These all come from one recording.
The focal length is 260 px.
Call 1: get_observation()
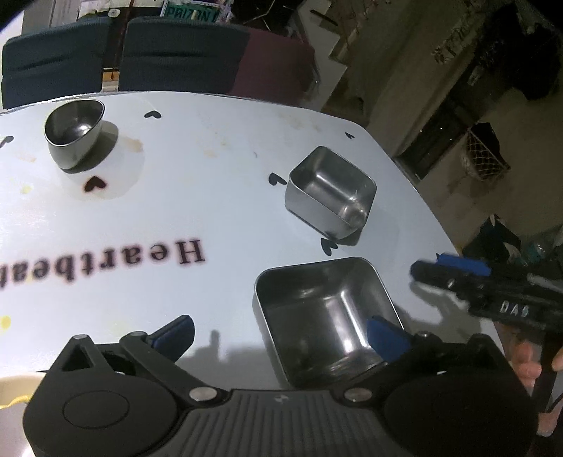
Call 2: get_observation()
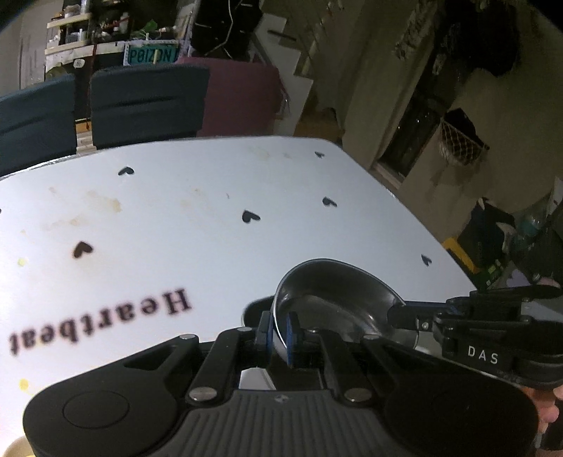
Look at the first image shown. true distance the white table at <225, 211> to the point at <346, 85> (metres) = 2.70
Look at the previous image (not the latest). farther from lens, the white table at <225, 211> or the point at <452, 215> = point at <452, 215>
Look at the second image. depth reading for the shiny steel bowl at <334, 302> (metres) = 0.20
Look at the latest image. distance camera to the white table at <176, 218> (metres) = 0.33
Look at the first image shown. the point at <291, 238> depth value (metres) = 0.30
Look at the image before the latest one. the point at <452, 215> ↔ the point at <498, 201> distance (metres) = 0.45
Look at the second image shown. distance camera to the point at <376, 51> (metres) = 1.95
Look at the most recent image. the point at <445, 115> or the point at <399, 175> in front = point at <445, 115>
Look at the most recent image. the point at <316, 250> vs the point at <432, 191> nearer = point at <316, 250>
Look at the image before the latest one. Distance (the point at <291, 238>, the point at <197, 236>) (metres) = 0.11
